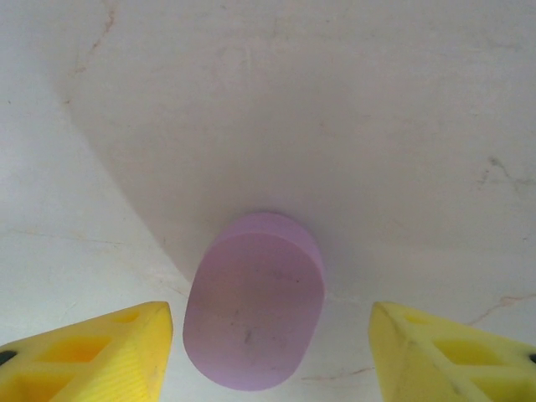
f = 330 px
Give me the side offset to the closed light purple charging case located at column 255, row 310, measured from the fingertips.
Left: 0.4cm.
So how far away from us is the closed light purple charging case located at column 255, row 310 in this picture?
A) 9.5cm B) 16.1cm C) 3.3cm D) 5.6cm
A) 9.5cm
